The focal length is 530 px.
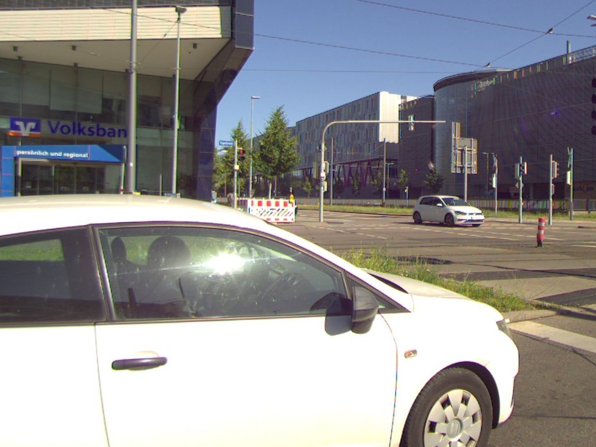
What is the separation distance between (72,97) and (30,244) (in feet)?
109

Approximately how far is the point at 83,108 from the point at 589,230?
28077 millimetres

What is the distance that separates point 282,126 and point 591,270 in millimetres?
29645

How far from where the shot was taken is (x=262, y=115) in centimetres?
3691

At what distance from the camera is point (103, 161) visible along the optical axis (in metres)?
37.0

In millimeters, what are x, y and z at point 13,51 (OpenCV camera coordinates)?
(-15112, -8965, 30381)

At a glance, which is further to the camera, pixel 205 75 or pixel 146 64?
pixel 205 75

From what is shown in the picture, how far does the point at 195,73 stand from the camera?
33750 millimetres

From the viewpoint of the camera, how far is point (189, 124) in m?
34.5

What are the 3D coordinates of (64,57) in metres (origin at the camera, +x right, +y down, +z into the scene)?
(-12.81, -8.96, 31.03)

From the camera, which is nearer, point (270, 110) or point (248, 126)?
point (270, 110)

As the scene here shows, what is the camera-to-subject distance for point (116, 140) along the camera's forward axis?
30996mm

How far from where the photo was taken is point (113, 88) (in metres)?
33.3

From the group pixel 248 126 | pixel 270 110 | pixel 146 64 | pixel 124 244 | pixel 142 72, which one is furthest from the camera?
pixel 248 126

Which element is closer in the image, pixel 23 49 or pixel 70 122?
pixel 23 49

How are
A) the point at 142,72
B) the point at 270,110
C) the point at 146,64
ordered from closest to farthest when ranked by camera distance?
the point at 146,64 → the point at 142,72 → the point at 270,110

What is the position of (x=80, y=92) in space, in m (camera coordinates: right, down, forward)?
(-12.61, -7.48, 32.70)

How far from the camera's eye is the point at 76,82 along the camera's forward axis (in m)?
32.6

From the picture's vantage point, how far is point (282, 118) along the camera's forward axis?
3689cm

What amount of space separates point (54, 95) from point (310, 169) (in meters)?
15.6

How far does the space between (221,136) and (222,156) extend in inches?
916

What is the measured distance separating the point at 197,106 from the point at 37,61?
9.11 metres

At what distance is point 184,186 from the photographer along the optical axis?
3482 centimetres
